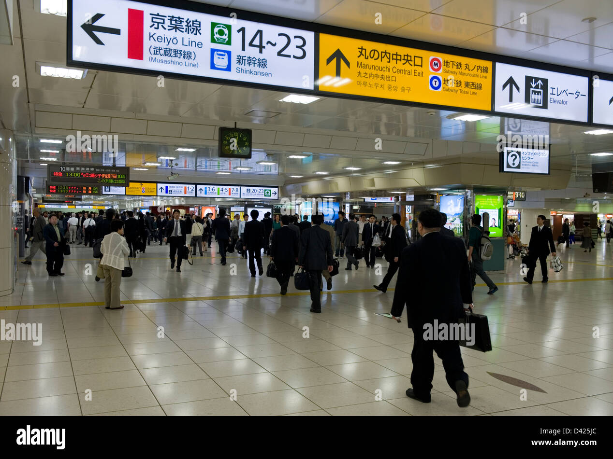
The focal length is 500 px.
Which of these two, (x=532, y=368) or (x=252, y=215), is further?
(x=252, y=215)

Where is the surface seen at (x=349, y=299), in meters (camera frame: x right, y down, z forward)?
(0.81, 1.32, 9.38)

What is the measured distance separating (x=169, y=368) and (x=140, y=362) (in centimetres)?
43

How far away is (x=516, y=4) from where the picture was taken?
4.43 metres

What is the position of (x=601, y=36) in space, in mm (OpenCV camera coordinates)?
(3021, -1978, 5137)

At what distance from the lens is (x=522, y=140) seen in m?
9.68

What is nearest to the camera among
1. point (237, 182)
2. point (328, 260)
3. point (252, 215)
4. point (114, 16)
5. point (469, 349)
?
point (114, 16)

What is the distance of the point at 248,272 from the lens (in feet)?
45.1

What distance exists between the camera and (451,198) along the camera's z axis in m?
16.3

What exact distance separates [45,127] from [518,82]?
27.7 ft

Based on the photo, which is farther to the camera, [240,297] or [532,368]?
[240,297]

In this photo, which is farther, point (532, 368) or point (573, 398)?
point (532, 368)

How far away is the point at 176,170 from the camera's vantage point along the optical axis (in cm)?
1962

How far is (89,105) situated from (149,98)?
1.29 m

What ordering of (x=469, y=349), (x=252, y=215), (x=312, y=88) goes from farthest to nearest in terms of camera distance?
(x=252, y=215)
(x=469, y=349)
(x=312, y=88)

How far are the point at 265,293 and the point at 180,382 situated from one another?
5498 millimetres

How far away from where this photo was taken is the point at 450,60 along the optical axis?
17.3 ft

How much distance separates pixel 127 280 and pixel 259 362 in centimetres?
757

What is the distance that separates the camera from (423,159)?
14844mm

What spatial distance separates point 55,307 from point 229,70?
5801 mm

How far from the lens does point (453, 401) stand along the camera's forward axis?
13.5 feet

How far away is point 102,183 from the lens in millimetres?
15227

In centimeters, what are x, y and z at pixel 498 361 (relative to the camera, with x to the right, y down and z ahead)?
(205, 141, 535)
